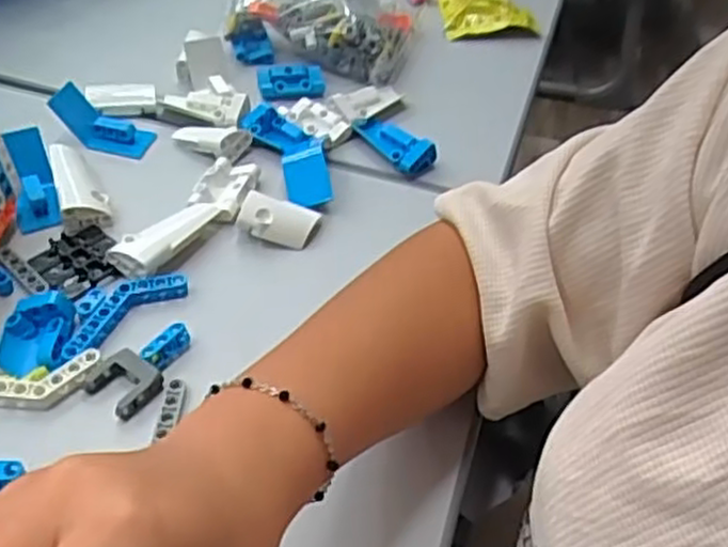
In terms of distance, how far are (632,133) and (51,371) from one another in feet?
1.00

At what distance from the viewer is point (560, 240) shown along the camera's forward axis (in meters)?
0.34

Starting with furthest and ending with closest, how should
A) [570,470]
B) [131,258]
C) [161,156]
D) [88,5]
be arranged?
[88,5] → [161,156] → [131,258] → [570,470]

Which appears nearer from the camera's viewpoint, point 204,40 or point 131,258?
point 131,258

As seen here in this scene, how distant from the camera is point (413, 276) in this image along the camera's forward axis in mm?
363

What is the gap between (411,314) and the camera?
34.5 centimetres

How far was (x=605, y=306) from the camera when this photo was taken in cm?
34.3

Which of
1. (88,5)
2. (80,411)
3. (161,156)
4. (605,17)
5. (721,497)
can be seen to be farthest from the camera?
(605,17)

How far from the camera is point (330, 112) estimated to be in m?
0.58

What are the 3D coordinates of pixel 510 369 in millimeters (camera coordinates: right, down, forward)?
(68, 44, 369)

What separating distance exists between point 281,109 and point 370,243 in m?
0.14

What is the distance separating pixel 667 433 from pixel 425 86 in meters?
0.45

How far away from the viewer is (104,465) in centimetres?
20.5

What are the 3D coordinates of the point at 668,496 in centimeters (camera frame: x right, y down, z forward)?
(9.3, 6.8, 24.3)

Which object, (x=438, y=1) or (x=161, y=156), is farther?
(x=438, y=1)

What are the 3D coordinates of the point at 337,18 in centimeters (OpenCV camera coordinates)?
(-2.1, -20.5, 62.9)

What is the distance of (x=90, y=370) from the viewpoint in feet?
1.35

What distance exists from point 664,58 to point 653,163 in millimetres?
1876

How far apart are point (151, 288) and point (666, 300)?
0.28 metres

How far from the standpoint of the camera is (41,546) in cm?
18.4

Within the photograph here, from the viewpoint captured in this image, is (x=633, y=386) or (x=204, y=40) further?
(x=204, y=40)

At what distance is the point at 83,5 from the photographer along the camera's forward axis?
72.6cm

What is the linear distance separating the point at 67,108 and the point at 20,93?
0.248ft
